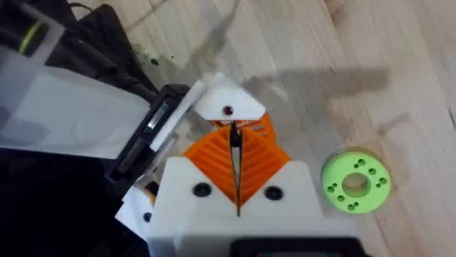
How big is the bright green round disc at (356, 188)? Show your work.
Real span ≈ 8.8 cm
Edge pixels: (356, 152), (356, 213)
Span in the image = 213 - 152 = 61 px
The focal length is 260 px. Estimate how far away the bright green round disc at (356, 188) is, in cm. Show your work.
Depth = focal length × real span / span in the image = 260 × 8.8 / 61 = 37.5 cm
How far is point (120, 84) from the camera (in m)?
0.253
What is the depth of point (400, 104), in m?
0.351
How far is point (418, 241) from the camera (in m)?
0.377
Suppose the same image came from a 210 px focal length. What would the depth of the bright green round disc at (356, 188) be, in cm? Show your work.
Depth = focal length × real span / span in the image = 210 × 8.8 / 61 = 30.3 cm
